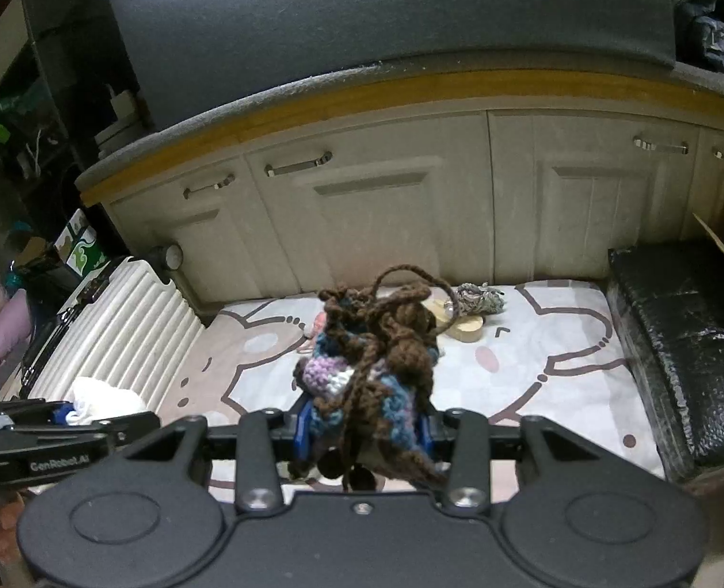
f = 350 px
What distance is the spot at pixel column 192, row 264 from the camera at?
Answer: The range from the camera to the spot at pixel column 192, row 264 is 60.4 centimetres.
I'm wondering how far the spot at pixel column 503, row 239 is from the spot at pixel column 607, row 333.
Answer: From the spot at pixel column 607, row 333 to the spot at pixel column 503, row 239 it is 21.1 centimetres.
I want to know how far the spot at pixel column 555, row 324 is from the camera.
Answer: The spot at pixel column 555, row 324 sits 45.6 centimetres from the camera.
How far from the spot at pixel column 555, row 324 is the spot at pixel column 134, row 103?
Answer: The straight-line distance between the spot at pixel column 134, row 103 and the spot at pixel column 555, row 324 is 82.3 centimetres.
